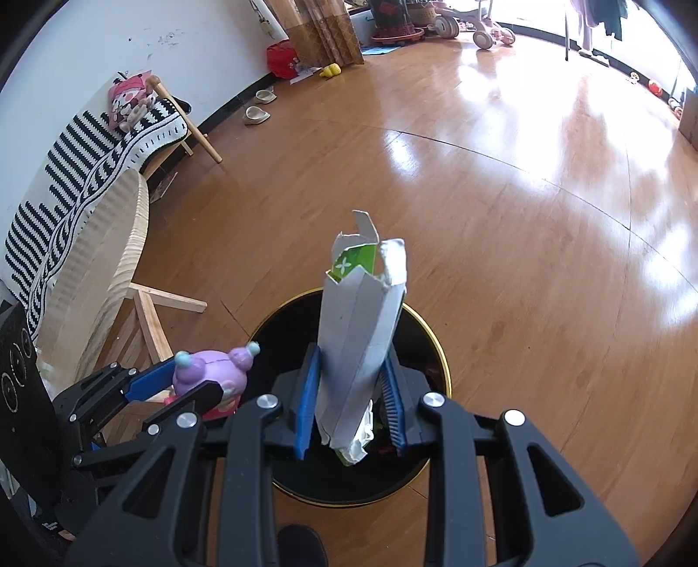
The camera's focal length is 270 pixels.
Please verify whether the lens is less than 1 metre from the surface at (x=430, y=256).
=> yes
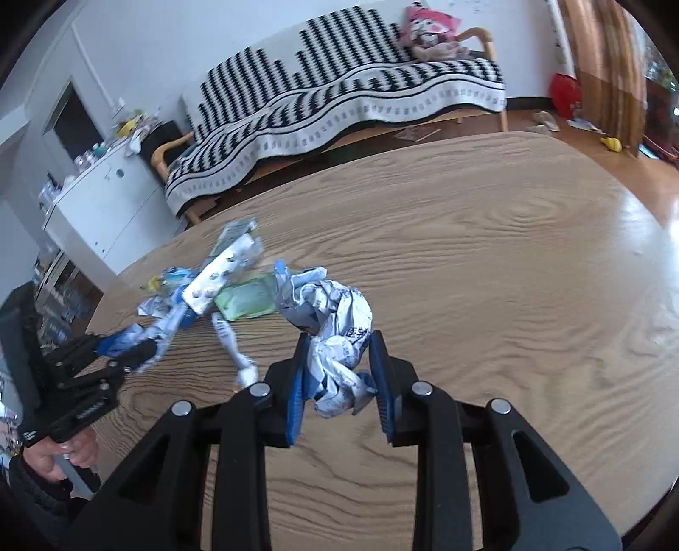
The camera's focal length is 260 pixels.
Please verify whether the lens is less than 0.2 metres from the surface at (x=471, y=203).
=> no
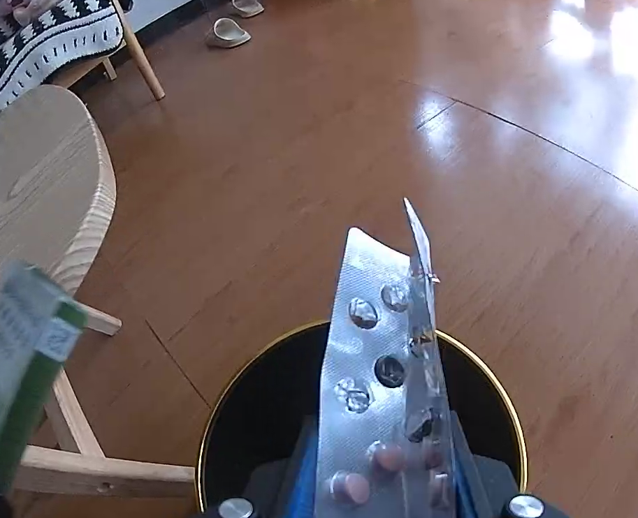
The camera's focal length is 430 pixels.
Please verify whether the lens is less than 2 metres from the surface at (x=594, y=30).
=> yes
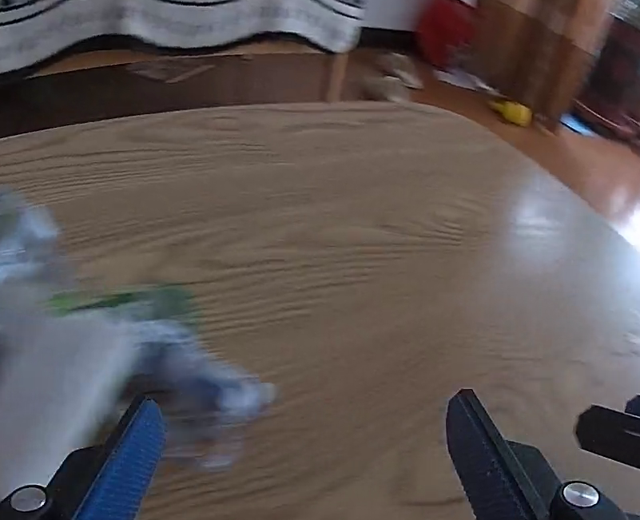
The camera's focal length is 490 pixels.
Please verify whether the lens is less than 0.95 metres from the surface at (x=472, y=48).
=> no
